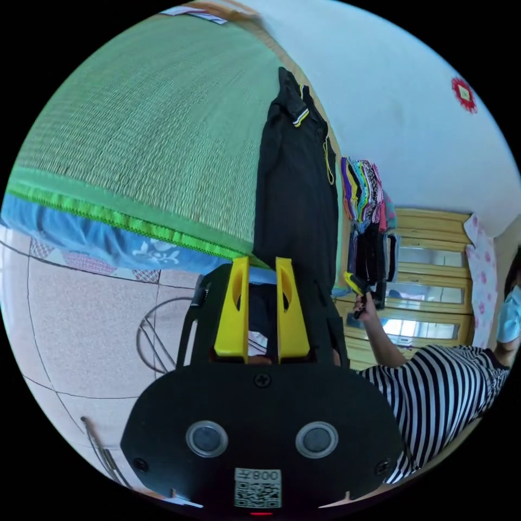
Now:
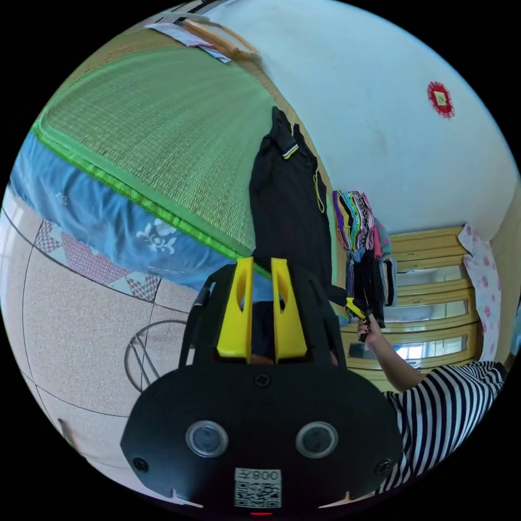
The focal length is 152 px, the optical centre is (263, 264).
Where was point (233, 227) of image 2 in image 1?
[242, 225]
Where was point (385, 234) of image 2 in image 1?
[391, 208]
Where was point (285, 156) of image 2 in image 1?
[295, 124]
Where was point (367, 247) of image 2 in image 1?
[373, 220]
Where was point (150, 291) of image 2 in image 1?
[153, 272]
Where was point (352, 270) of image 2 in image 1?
[355, 242]
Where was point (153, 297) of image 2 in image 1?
[157, 278]
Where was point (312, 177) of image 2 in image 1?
[322, 145]
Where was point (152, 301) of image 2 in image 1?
[157, 282]
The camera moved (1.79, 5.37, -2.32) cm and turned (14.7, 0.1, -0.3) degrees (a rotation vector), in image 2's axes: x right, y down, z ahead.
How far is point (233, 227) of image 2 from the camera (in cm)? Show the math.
In image 1: (242, 225)
Lens distortion: small
Without the rotation = (242, 225) rotated by (-14.7, -0.1, 0.3) degrees = (242, 265)
Parallax in y = 265 - 227 = 38 px
Pixels from centre = 265 - 264 = 1 px
Depth = (focal length * move down - pixels from centre * move ahead) / parallax = (152 * 5.37 - 1 * (-2.32)) / 38 = (816.24 - (-2.32)) / 38 = 818.56 / 38 = 21.5 cm
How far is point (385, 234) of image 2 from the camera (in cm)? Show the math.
In image 1: (391, 208)
Lens distortion: too large to triangulate
Depth by eye ≈ 109.8 cm
